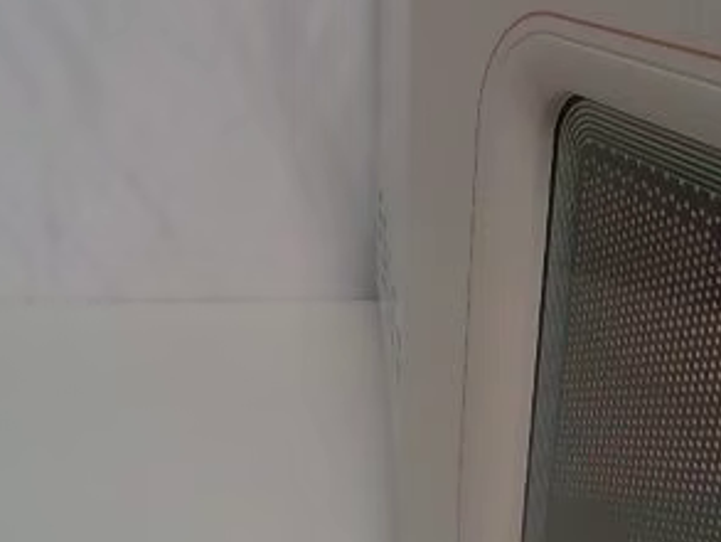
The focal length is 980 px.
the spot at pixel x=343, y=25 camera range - 0.512 metres
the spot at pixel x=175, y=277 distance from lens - 0.562 metres
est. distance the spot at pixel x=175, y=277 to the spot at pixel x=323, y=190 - 0.098 metres
